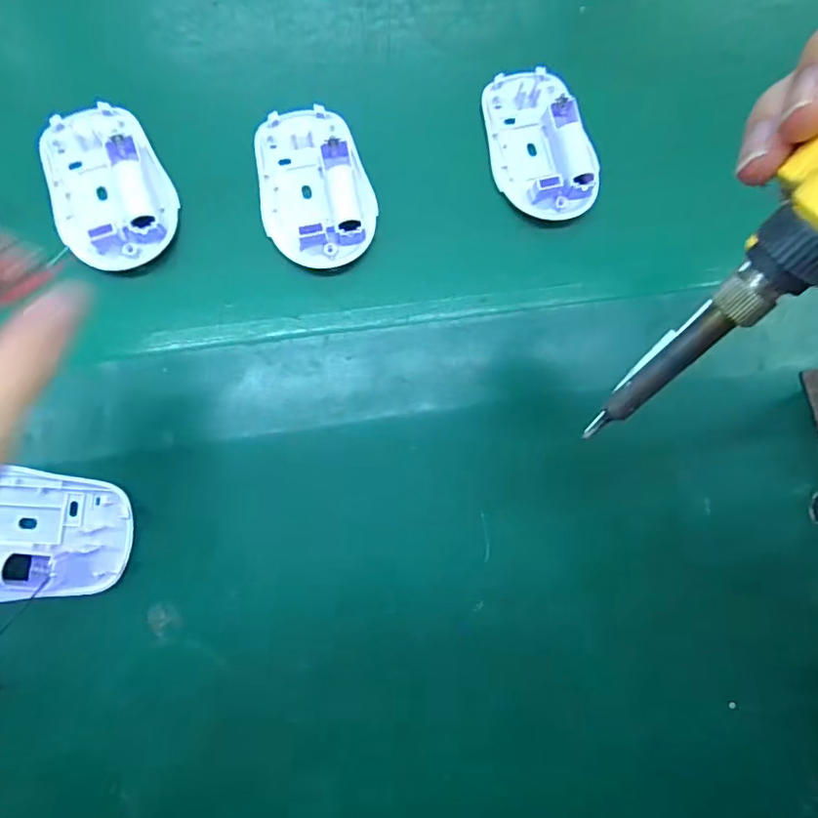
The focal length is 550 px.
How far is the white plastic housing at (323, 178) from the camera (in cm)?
30.4
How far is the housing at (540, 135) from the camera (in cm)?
32.0
